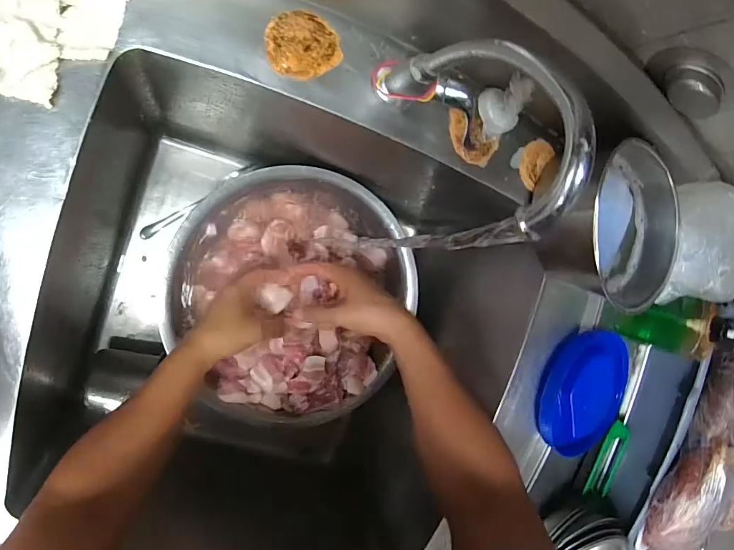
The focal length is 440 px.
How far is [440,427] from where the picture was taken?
1.409ft

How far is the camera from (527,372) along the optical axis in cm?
51.3

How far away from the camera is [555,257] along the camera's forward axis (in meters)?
0.459

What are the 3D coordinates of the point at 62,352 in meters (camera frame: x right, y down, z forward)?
(-0.411, 0.114, 0.494)

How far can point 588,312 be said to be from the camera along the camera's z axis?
53.8 cm

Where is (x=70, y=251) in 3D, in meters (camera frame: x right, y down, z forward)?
(-0.374, -0.030, 0.470)

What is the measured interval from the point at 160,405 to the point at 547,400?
0.448 metres

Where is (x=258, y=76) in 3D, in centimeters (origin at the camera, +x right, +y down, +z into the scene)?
(-8.9, -17.9, 35.8)

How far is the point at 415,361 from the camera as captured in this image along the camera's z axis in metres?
0.460

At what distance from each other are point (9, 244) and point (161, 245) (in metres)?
0.372

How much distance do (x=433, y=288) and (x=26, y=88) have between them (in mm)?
596

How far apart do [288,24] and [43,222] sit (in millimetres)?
288

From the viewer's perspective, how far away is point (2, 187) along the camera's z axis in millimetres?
282

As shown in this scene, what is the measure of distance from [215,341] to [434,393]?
9.64 inches

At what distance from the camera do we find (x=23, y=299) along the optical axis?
0.987 ft

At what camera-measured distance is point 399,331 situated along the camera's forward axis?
477mm

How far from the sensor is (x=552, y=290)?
510mm
